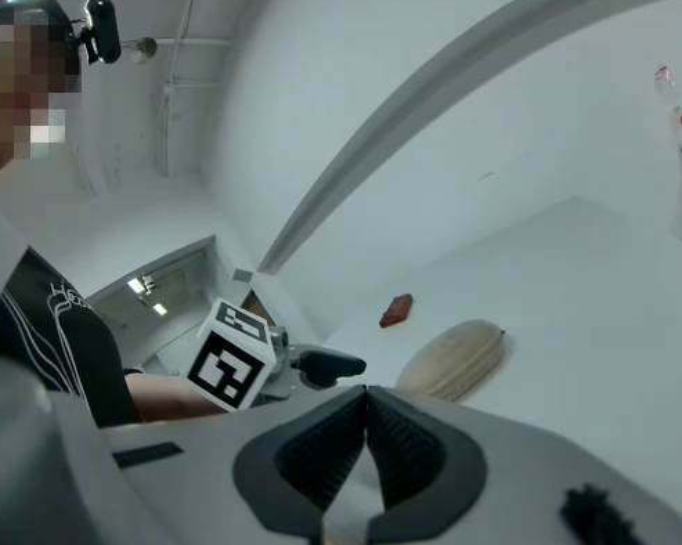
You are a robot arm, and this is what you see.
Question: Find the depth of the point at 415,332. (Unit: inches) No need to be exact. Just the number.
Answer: 17

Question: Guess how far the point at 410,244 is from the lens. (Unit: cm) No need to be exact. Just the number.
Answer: 108

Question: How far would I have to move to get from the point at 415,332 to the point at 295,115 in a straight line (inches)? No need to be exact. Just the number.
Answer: 50

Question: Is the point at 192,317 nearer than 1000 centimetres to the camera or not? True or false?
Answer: true

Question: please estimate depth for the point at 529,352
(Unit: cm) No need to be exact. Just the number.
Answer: 19

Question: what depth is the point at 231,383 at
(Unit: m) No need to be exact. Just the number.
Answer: 0.16

